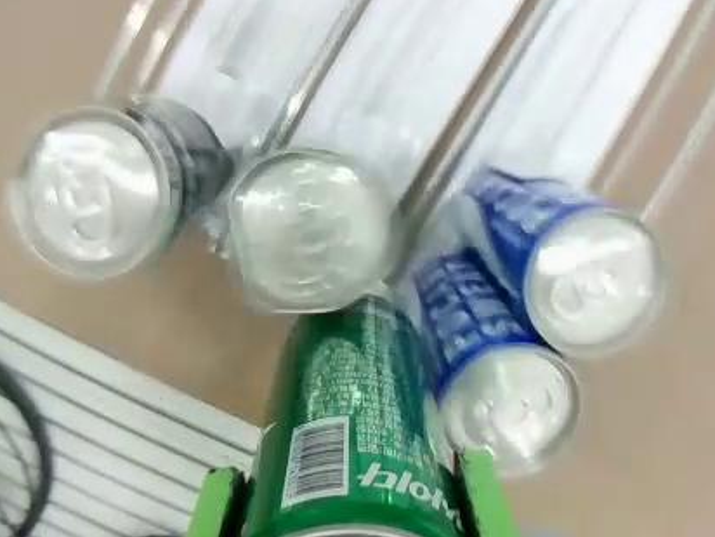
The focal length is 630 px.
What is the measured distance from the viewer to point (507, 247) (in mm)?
220

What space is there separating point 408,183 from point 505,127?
0.058m

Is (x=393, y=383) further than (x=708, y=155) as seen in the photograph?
No

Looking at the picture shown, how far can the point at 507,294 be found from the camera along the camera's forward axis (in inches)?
9.04

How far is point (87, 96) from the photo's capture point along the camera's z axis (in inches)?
12.16

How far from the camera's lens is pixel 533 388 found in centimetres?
20.5

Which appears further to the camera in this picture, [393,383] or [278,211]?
[278,211]

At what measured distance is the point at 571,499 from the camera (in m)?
0.384

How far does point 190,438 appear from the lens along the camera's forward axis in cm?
52.3

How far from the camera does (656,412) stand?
368 mm

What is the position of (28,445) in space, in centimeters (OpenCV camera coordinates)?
(-30.5, 15.6, 51.1)

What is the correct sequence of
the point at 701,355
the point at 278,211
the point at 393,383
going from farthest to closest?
the point at 701,355, the point at 278,211, the point at 393,383

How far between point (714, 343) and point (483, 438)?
23.5cm

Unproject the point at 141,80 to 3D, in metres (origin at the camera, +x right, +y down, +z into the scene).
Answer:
(-0.112, -0.099, 0.308)

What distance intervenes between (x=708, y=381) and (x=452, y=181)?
22.0cm

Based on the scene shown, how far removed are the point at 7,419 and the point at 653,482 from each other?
1.766 feet

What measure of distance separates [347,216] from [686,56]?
0.244 metres

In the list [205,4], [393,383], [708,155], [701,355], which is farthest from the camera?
[701,355]

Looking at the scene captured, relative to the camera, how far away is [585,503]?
385 millimetres

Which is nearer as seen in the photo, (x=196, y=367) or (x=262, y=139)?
(x=262, y=139)

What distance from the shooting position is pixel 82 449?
1.709 feet

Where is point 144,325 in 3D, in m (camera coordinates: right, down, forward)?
(-0.121, 0.031, 0.344)

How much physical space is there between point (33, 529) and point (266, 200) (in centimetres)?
53.7
